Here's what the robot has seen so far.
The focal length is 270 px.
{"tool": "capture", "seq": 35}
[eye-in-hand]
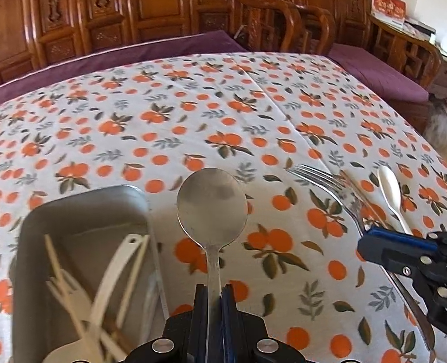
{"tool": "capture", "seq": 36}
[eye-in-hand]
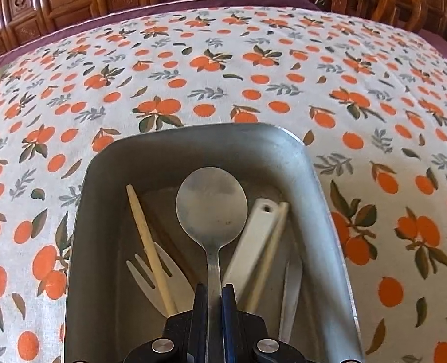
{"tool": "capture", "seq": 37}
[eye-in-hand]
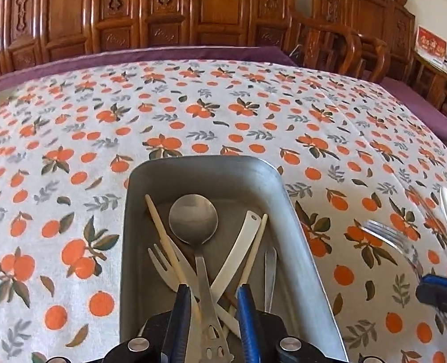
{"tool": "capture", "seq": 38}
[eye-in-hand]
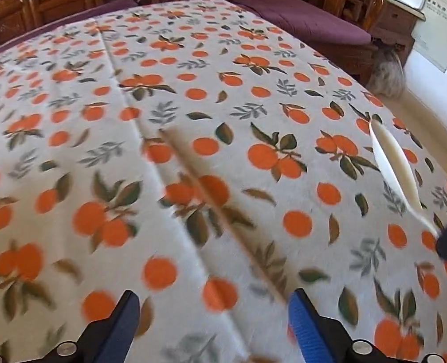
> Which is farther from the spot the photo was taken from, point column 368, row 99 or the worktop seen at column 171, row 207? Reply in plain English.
Point column 368, row 99 lies farther out.
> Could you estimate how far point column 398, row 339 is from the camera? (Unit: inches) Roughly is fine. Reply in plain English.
It's roughly 5 inches from the lens.
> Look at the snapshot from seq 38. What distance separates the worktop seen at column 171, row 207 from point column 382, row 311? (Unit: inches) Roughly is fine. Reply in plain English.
Estimated: 6 inches.
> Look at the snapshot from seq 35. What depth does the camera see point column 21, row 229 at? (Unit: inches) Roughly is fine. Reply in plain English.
Around 7 inches.
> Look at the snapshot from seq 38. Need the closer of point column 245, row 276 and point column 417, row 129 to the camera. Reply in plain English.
That's point column 245, row 276.
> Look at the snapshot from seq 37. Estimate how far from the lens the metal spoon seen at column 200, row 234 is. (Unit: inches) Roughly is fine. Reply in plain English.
Depth: 9 inches.
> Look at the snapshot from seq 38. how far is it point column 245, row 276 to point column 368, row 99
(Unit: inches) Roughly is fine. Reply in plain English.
Close to 11 inches.
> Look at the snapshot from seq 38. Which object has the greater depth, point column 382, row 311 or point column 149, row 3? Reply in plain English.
My answer is point column 149, row 3.
